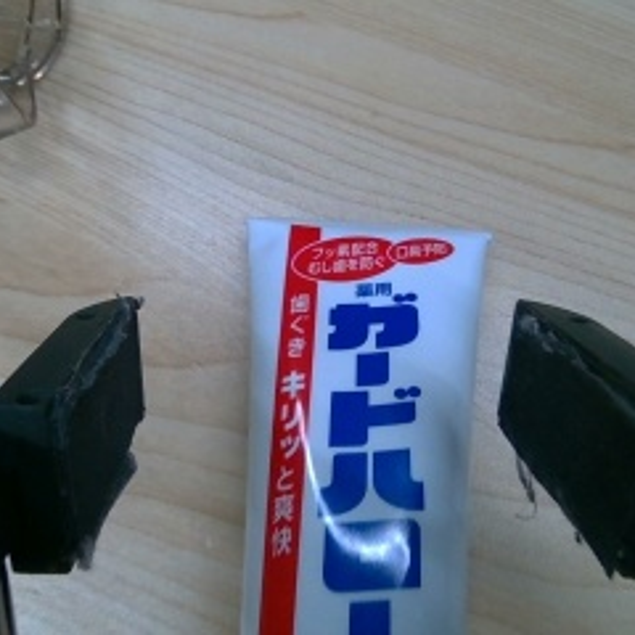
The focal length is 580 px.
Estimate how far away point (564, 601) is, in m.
0.128
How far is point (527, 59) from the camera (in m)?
0.174
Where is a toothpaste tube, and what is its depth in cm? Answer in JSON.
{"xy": [366, 292], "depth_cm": 13.1}
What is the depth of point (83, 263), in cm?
15.5
